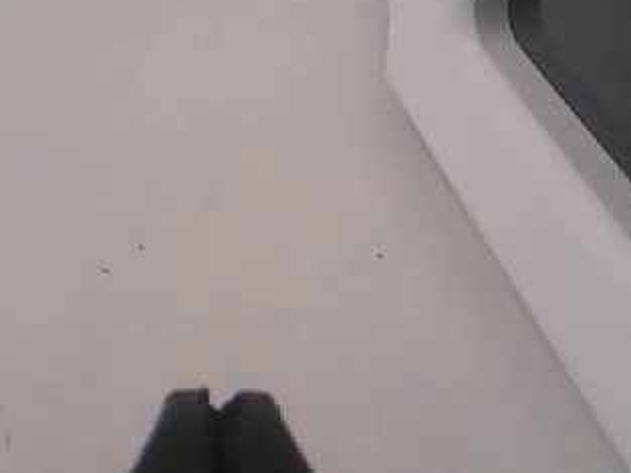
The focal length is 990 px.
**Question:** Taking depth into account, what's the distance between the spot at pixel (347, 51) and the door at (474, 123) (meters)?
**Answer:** Looks like 0.107 m.

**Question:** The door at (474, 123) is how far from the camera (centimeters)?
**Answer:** It's 31.5 cm away.

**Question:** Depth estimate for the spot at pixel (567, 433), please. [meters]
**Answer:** It's roughly 0.276 m from the lens.

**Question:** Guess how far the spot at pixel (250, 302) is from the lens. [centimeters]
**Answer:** Around 30.5 cm.

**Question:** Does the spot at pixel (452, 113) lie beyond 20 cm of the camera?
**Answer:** Yep

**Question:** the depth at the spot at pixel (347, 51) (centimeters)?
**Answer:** Around 40.7 cm.

